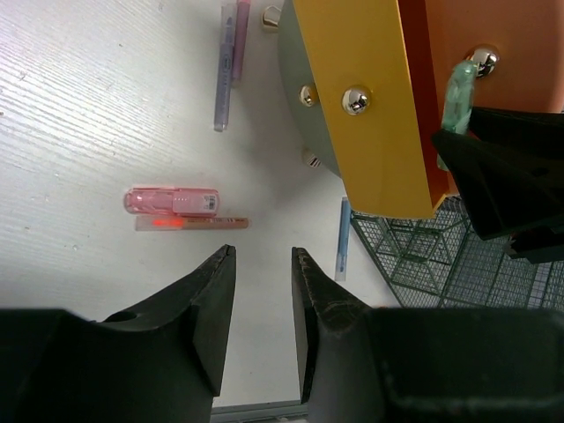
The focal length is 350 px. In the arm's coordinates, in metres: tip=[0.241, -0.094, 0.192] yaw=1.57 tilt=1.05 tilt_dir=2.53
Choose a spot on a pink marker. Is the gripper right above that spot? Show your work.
Pink marker: at (173, 202)
Spot straight below the gripper: (111, 220)
Error right in the image ≈ 0.049 m
Error up in the image ≈ 0.013 m
Image right, in the arm's axes = (cos(yaw), sin(yaw)) = (cos(1.57), sin(1.57)) = (0.001, 1.000)
Image up, in the arm's axes = (-sin(yaw), cos(yaw)) = (-1.000, 0.001)
Move = error right × image right + error up × image up = 0.049 × (0.001, 1.000) + 0.013 × (-1.000, 0.001) = (-0.013, 0.049) m
New position = tip + move = (0.241, -0.094) + (-0.013, 0.049) = (0.228, -0.045) m
Length of the move = √((-0.013)² + 0.049²) = 0.051 m
Lined up (within 0.02 m)? 0.051 ≥ 0.02, so no
